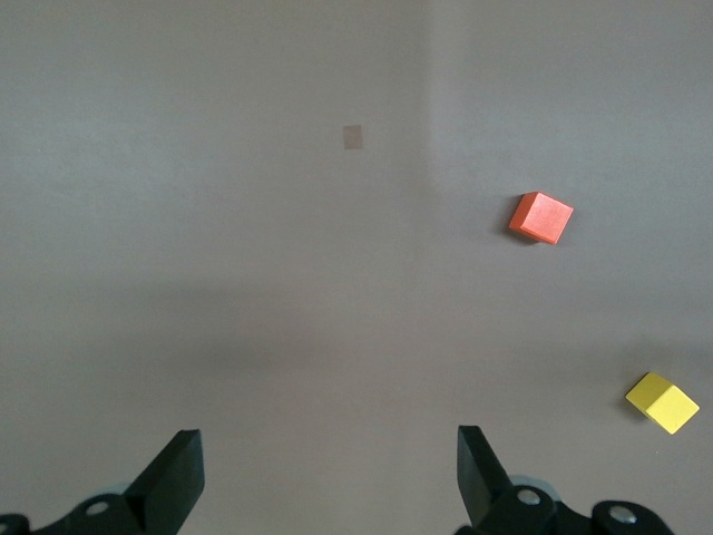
- how far is it the spot at pixel (535, 269) to the orange cube @ (541, 216)
- Roughly 8.4 cm
- How much distance separates the camera from the orange cube @ (541, 216)?
- Roughly 52.2 cm
- How much distance separates the camera from the spot at pixel (535, 269)?
- Roughly 57.5 cm
- How far is the spot at pixel (140, 226) located from the yellow cube @ (663, 404)?
- Roughly 72.2 cm
- Find the distance between the yellow cube @ (663, 404) and the camera.
- Roughly 55.0 cm
- Judge whether the spot at pixel (667, 338) lies more than 30 cm away from the camera. Reply YES or NO.
- YES
- How far are the spot at pixel (284, 415) and the spot at pixel (539, 32) from each other?
- Roughly 60.5 cm
- Find the distance between the spot at pixel (351, 503) and the spot at pixel (501, 97).
- Roughly 59.4 cm
